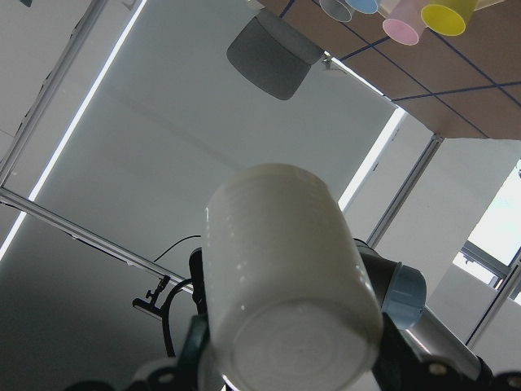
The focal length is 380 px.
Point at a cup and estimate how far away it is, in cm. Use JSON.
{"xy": [448, 16], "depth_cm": 63.8}
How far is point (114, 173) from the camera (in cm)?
236.0
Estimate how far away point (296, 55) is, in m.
2.011
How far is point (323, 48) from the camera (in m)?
1.237
